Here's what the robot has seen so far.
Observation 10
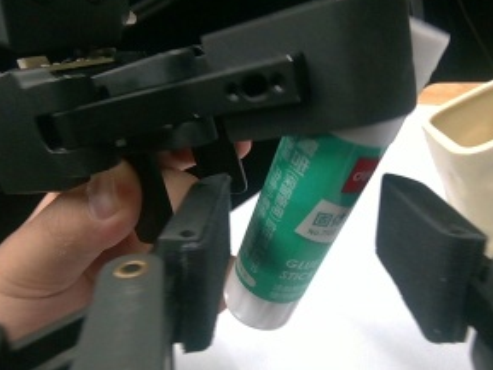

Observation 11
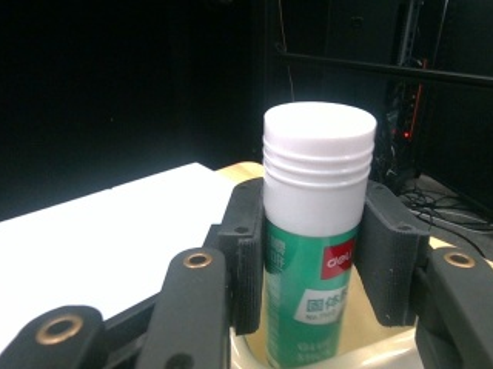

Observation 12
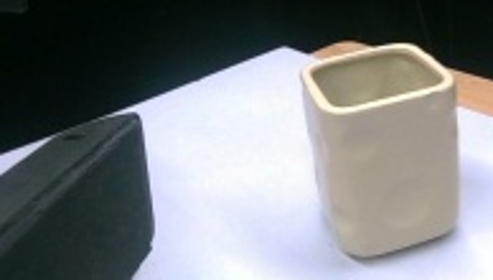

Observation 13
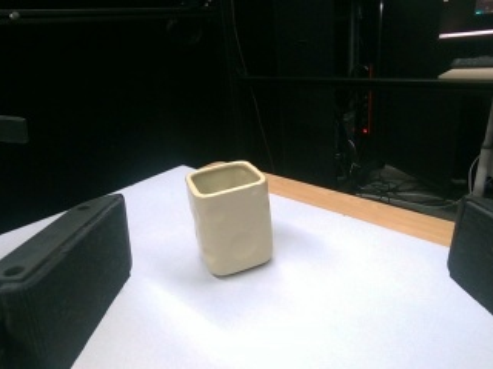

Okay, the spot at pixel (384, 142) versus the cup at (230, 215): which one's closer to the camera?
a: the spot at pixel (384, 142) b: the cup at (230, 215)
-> b
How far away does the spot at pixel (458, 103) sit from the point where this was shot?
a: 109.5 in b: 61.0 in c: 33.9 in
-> b
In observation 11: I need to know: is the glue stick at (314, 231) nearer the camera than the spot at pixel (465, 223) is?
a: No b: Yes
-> b
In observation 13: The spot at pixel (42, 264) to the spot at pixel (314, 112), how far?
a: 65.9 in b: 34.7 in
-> a
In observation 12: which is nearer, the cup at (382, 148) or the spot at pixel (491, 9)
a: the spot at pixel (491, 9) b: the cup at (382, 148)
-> b
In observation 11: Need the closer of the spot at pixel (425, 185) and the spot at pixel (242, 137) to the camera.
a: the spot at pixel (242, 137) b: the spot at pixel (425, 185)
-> a
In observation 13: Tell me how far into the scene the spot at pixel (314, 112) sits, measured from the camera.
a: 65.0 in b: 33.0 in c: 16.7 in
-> a
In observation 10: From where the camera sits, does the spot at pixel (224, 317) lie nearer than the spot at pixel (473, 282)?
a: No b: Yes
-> a
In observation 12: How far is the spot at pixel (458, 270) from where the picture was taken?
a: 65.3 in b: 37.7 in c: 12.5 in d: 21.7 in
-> c
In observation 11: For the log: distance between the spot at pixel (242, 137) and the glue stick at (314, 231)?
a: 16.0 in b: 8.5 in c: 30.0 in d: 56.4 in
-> d
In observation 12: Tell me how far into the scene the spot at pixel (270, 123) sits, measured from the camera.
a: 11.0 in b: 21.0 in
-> b
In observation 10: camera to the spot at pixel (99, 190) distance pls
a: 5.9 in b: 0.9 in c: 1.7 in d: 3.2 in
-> d
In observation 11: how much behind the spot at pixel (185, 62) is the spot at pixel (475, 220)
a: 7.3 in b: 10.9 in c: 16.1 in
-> c
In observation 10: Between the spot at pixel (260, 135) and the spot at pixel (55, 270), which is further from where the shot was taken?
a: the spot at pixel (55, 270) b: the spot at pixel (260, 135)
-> a
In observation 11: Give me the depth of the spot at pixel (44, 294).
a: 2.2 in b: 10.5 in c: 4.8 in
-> b
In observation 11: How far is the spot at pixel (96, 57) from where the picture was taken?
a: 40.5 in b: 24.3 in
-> a
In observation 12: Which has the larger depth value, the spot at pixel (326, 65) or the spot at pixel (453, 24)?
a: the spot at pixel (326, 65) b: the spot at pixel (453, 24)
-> b
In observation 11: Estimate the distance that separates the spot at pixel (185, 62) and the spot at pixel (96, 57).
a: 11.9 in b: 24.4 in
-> a
